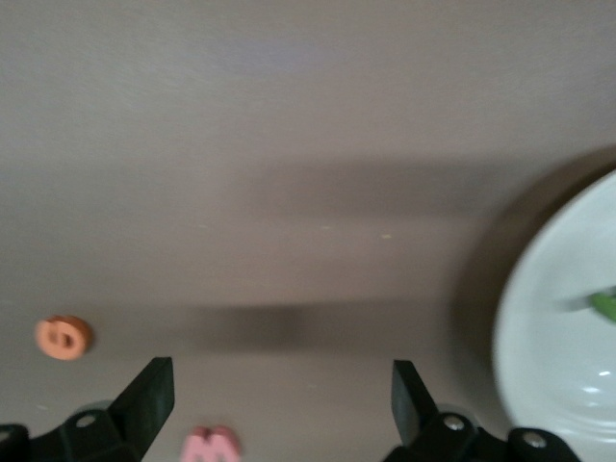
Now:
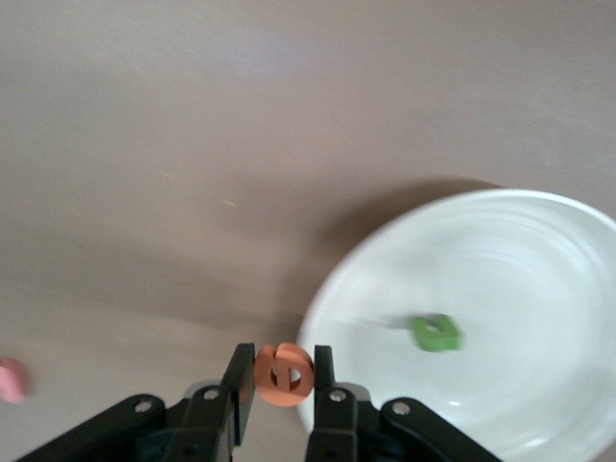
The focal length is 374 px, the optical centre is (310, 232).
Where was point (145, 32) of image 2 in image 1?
[278, 107]
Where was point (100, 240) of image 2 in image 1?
[275, 302]
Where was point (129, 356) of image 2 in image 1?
[321, 400]
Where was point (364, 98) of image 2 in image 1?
[491, 101]
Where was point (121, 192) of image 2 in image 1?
[285, 254]
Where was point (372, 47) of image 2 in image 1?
[488, 51]
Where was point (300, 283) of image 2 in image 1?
[467, 291]
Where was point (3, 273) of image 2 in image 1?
[199, 354]
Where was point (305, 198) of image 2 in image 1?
[455, 211]
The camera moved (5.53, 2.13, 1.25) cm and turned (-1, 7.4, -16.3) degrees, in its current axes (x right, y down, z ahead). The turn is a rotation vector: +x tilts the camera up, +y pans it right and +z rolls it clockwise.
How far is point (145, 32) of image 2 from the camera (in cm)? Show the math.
Match in image 1: (278, 107)
Lens distortion: small
With the camera's turn undone = (278, 107) rotated by (1, -7.4, 16.3) degrees = (267, 87)
Disparity in x = 267 − 145 = 122 px
Pixels from centre = 267 − 310 = -43 px
Depth = (focal length × move right − pixels from centre × move ahead) ÷ disparity = (374 × 5.53 − (-43) × 1.25) ÷ 122 = (2068.22 − (-53.75)) ÷ 122 = 2121.97 ÷ 122 = 17.4 cm
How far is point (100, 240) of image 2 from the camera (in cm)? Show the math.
Match in image 1: (275, 302)
Lens distortion: small
With the camera's turn undone = (275, 302) rotated by (1, -7.4, 16.3) degrees = (208, 277)
Disparity in x = 208 − 100 = 108 px
Pixels from centre = 208 − 310 = -102 px
Depth = (focal length × move right − pixels from centre × move ahead) ÷ disparity = (374 × 5.53 − (-102) × 1.25) ÷ 108 = (2068.22 − (-127.5)) ÷ 108 = 2195.72 ÷ 108 = 20.3 cm
